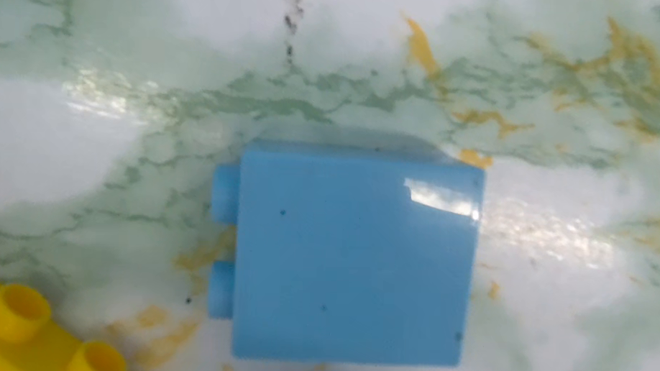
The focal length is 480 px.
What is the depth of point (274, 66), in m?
0.085
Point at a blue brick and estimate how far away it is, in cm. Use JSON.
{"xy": [349, 279], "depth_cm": 7.6}
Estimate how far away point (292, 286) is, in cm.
7.6
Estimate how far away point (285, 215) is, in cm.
7.4
